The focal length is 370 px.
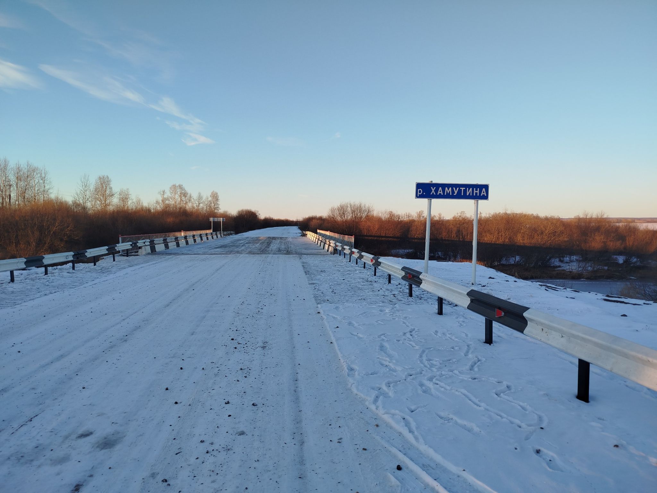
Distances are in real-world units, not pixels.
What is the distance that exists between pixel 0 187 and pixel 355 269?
63193mm

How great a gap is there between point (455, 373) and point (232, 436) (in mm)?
2960

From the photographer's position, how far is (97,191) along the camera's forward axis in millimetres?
74062

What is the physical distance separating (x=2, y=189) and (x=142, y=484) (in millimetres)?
70346

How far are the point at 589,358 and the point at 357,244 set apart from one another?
155ft

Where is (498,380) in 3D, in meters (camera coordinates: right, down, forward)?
(2.14, 1.68, 4.60)

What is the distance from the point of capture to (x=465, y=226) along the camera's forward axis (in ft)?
193

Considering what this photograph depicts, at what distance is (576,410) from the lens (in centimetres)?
380

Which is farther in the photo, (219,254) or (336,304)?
(219,254)

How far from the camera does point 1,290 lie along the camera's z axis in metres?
10.2

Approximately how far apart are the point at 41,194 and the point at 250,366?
2766 inches

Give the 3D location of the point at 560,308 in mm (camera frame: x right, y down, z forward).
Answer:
(6712, 1807, 10609)

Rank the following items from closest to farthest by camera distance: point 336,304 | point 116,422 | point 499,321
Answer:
point 116,422
point 499,321
point 336,304

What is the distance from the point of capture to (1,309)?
813cm

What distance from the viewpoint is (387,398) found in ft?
13.8

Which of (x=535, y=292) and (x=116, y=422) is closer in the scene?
(x=116, y=422)

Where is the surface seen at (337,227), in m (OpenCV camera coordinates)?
(1.51, -3.33, 62.88)

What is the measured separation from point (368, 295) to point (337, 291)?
3.35ft

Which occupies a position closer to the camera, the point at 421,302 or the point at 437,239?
the point at 421,302

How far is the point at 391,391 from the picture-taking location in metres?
4.38

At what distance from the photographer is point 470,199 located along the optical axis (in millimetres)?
11133

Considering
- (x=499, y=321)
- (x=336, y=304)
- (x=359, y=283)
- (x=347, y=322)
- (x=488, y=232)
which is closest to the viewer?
(x=499, y=321)

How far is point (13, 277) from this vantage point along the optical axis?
37.4ft
